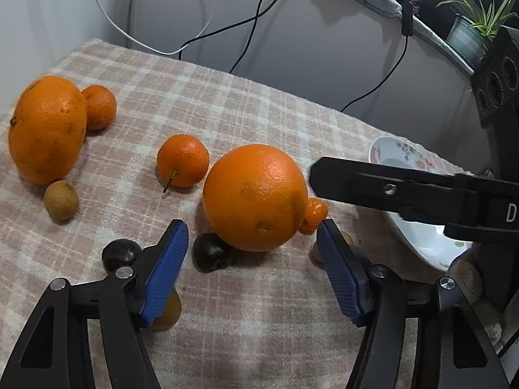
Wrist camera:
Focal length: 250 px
Prompt: Find the true width of the large orange at column 255, row 190. Round it. Reply in plain English.
Response: The large orange at column 255, row 190 is roughly 0.06 m across.

Prompt: Which one is farther, camera-wise: the large orange at column 255, row 190 or the plate at column 427, row 241? Reply in plain English.
Response: Ranking the large orange at column 255, row 190 and the plate at column 427, row 241 by depth, the farther comes out as the plate.

